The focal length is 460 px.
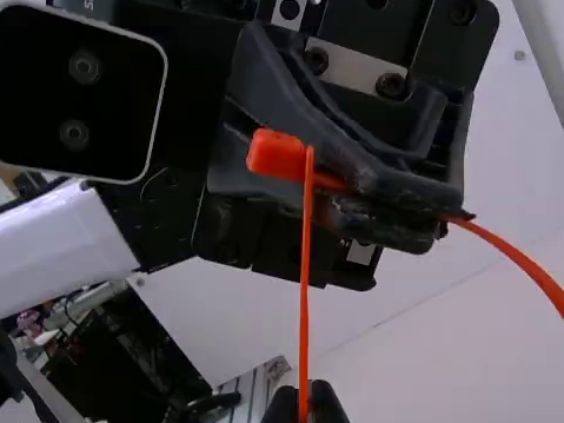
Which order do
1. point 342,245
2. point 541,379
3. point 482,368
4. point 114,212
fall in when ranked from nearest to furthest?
point 342,245 < point 114,212 < point 541,379 < point 482,368

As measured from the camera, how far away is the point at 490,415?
0.544 meters

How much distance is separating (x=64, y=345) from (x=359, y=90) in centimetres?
209.7

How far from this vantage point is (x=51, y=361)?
6.051ft

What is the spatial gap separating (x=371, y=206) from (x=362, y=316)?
0.810m

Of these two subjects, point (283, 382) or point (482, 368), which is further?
point (283, 382)

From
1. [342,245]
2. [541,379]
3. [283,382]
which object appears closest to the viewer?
[342,245]

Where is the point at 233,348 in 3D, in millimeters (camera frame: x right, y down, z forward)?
(-91, 260, 868)

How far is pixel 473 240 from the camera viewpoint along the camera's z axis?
0.800m

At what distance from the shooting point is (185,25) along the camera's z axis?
0.147 m

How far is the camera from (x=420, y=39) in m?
0.129

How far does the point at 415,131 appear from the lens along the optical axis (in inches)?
4.65

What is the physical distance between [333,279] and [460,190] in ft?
0.327

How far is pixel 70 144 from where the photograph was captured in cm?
13.0

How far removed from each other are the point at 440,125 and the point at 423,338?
69.9cm

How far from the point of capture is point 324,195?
0.241ft

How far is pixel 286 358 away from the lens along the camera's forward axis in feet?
2.858

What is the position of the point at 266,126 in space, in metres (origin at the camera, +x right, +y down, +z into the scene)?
(-0.003, -0.018, 0.101)

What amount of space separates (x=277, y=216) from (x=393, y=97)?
0.050 metres

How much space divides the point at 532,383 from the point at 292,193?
60.2 cm

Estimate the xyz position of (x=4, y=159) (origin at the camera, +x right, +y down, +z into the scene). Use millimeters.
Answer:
(-73, -14, 125)

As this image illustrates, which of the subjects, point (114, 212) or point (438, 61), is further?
point (114, 212)
